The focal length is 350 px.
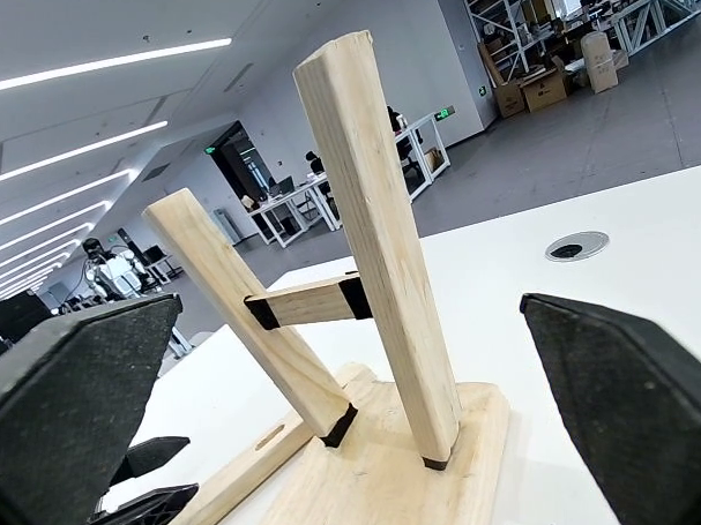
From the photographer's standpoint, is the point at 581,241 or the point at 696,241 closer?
the point at 696,241

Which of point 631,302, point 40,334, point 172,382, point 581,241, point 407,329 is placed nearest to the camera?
point 40,334

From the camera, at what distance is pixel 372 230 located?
14.7 centimetres

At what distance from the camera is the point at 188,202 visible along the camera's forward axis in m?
0.263

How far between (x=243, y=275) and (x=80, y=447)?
20.7 cm

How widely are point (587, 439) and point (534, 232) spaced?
43.3cm

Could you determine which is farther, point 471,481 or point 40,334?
point 471,481

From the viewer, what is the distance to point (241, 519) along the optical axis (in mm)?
276

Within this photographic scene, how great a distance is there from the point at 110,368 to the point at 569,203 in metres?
0.528

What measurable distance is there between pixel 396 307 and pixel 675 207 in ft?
1.195

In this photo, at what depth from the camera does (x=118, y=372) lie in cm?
7.2

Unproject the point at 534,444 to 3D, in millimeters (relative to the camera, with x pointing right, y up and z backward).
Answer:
(116, -115, -214)

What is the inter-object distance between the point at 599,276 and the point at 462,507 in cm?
25.0

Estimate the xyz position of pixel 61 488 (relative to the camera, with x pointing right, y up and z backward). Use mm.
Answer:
(-48, -38, -56)

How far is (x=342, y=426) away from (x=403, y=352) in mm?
129

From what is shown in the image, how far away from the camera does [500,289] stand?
0.381 metres

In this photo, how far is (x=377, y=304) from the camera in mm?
165

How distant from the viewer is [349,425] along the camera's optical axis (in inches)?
10.58

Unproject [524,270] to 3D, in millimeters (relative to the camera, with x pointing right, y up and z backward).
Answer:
(192, -9, -386)

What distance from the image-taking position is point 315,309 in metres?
0.215

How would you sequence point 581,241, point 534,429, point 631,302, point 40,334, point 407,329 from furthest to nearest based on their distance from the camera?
point 581,241
point 631,302
point 534,429
point 407,329
point 40,334

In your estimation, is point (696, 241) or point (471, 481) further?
point (696, 241)

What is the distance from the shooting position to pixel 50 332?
2.47 inches
